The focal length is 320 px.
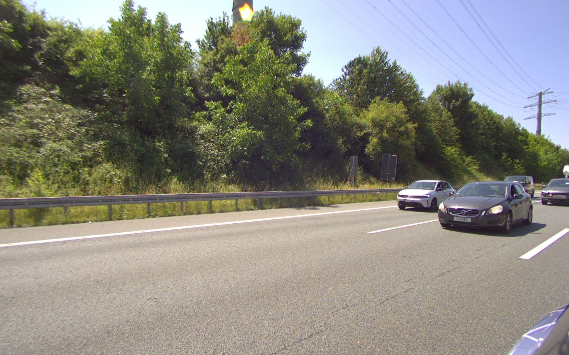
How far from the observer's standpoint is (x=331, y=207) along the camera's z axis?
1583 cm

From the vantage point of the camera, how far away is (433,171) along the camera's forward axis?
133 feet

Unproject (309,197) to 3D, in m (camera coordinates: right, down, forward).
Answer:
(1.46, 1.12, 18.53)

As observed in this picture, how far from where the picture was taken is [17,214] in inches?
380

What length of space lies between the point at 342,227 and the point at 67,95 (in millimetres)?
16890

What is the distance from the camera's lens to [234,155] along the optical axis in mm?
18794

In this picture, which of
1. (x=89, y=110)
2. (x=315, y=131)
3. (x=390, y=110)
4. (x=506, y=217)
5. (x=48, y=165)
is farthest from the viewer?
(x=390, y=110)

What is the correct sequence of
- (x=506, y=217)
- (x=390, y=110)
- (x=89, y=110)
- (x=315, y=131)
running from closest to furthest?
(x=506, y=217) < (x=89, y=110) < (x=315, y=131) < (x=390, y=110)

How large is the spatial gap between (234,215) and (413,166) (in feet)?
84.1

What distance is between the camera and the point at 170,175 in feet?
53.1

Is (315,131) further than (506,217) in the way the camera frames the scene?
Yes

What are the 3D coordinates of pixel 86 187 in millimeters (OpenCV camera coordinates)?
(-7937, 393, 12617)

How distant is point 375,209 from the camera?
50.7 feet

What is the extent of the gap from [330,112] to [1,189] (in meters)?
26.9

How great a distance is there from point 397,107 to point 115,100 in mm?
25557

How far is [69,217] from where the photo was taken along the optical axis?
1031 centimetres

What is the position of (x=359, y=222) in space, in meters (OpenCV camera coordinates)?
(2.49, 1.44, 10.74)

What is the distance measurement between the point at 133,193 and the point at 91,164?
3696 millimetres

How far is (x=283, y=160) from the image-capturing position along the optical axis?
738 inches

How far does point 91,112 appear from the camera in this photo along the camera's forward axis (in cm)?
1659

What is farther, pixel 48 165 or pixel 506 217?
pixel 48 165

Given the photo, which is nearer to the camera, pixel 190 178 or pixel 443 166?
pixel 190 178

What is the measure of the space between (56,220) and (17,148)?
4380 millimetres
